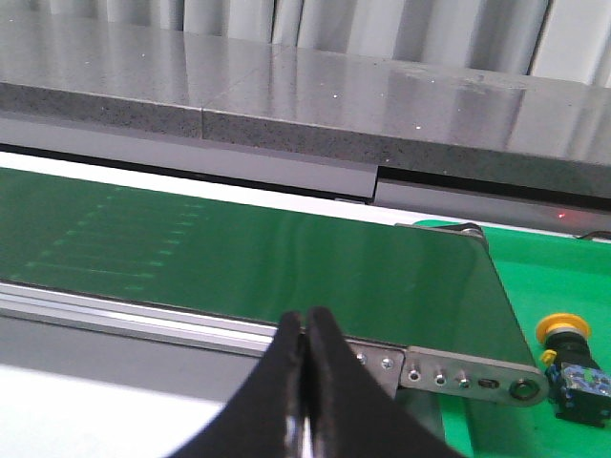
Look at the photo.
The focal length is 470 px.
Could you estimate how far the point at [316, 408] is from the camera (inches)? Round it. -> 3 inches
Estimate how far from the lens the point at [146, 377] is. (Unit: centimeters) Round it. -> 31 centimeters
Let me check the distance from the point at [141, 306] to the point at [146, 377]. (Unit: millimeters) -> 58 millimeters
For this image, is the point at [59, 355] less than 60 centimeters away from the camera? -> Yes
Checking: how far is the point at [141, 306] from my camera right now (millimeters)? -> 285 millimeters
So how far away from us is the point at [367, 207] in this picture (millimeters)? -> 596 millimeters
